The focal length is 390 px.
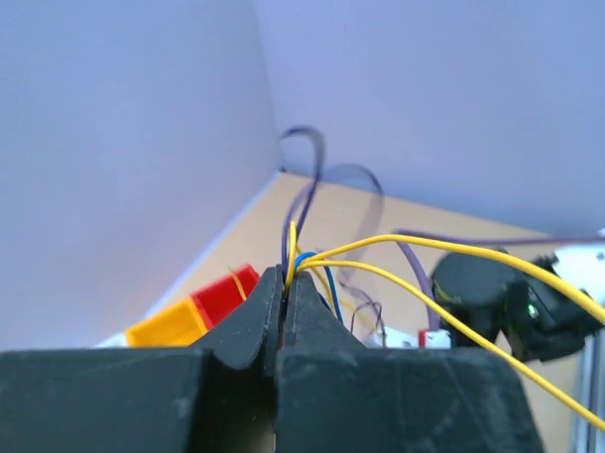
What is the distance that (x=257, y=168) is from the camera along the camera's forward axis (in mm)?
962

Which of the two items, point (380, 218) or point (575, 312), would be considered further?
point (380, 218)

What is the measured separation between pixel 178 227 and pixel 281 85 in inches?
15.95

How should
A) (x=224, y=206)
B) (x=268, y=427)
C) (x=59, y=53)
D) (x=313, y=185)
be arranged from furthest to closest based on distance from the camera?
(x=313, y=185), (x=224, y=206), (x=59, y=53), (x=268, y=427)

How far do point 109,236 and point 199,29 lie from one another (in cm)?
39.6

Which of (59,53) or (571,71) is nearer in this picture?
(59,53)

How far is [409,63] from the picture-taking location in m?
0.730

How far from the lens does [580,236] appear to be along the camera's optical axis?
77.3 cm

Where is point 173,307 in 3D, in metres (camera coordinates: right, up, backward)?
(-0.223, -0.140, -0.665)

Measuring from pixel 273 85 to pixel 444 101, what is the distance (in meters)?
0.393

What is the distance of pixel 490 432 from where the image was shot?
29 millimetres

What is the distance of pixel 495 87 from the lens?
682mm

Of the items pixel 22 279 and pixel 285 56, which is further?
pixel 285 56

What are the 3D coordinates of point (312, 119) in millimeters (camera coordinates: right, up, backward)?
(25, 253, -923)

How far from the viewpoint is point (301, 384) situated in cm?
3.2

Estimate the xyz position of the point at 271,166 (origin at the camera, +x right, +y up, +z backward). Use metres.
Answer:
(-0.081, 0.157, -1.013)

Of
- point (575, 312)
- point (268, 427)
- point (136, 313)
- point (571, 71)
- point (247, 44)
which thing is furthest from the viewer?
point (247, 44)

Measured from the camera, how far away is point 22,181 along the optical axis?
0.505m

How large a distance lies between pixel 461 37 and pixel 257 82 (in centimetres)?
43.0

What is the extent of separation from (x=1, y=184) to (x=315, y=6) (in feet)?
1.987

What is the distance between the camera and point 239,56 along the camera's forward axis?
0.801 m

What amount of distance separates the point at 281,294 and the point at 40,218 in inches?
21.92

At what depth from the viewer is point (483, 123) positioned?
731 mm
